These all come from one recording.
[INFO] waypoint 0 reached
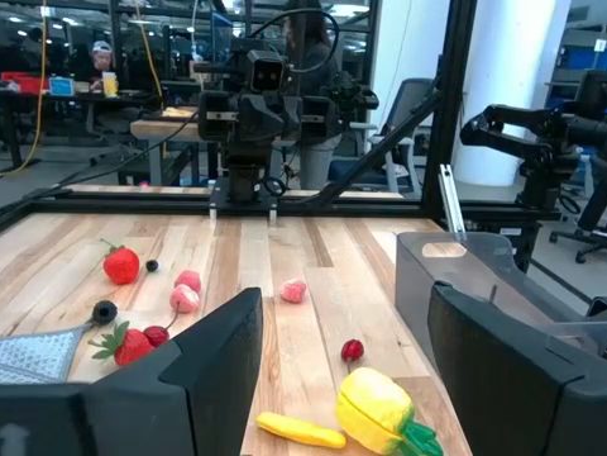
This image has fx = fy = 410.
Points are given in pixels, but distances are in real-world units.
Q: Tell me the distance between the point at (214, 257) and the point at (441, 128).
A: 18.8 inches
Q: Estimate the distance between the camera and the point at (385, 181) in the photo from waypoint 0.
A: 102.9 inches
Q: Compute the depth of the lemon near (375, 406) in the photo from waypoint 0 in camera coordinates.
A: 10.8 inches
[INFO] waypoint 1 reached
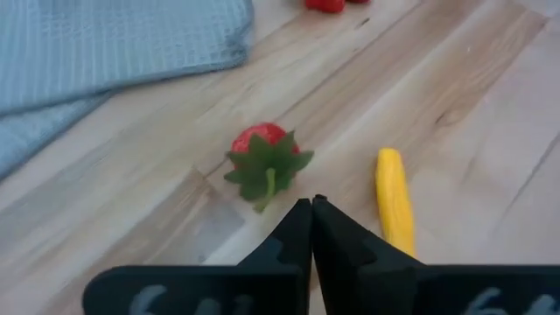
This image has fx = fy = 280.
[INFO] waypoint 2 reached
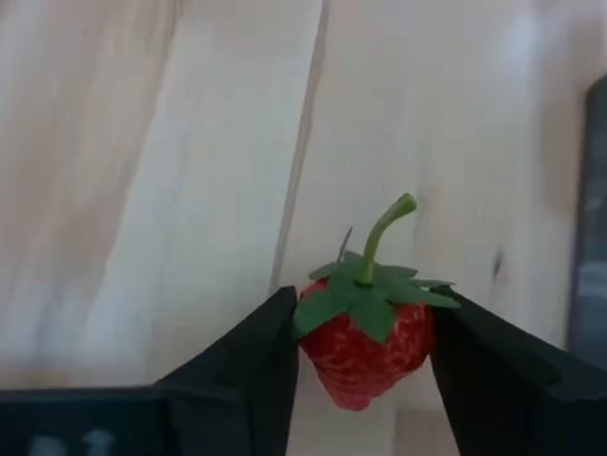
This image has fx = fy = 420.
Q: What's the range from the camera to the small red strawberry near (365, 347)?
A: 3.5 inches
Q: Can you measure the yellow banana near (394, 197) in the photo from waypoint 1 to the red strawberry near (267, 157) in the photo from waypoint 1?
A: 2.5 inches
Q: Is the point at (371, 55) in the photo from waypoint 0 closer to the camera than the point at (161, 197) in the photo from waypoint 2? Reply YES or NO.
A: NO
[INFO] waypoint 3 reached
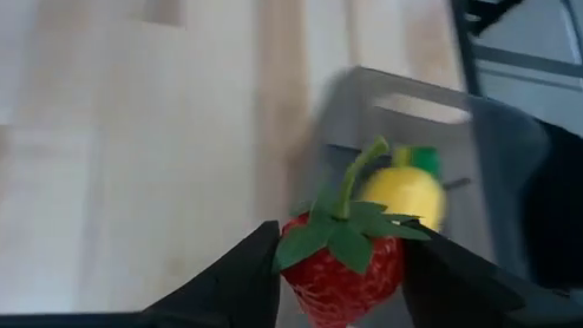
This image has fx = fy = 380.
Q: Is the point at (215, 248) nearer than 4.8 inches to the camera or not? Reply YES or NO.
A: NO
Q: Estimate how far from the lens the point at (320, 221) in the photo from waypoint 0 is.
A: 29.6 inches
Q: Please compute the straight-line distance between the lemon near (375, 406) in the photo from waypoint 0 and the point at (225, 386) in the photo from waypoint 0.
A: 9.0 inches
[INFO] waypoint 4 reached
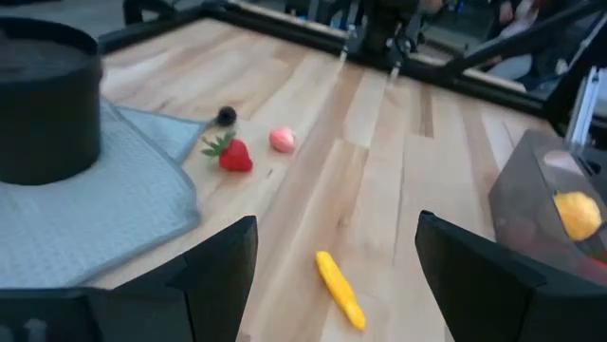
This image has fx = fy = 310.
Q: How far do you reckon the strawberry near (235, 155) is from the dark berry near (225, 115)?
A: 3.4 inches
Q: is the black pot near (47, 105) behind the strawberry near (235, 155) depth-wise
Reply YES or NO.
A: NO
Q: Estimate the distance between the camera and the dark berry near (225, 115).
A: 14.6 inches
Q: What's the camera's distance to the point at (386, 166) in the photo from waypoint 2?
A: 5.5 inches
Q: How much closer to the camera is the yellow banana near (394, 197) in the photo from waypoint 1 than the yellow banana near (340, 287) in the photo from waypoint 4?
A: 4.0 inches
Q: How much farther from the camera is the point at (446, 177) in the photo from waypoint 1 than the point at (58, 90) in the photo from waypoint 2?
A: 1.2 inches
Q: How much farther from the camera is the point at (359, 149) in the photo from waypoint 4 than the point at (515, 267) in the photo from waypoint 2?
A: 10.1 inches
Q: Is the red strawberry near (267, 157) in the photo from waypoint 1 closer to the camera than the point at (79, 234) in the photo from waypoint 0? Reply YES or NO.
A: YES
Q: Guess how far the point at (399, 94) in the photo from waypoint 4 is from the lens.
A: 22.2 inches
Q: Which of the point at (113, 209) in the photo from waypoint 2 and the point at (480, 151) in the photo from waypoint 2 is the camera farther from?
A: The point at (480, 151) in the photo from waypoint 2
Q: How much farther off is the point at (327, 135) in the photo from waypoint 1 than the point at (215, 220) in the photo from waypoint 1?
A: 0.9 inches
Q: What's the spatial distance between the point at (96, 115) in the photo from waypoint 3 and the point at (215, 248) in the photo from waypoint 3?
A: 4.2 inches
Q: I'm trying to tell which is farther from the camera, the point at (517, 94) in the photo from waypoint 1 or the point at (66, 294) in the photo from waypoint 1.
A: The point at (517, 94) in the photo from waypoint 1
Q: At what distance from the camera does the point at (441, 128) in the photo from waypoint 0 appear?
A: 29.8 inches
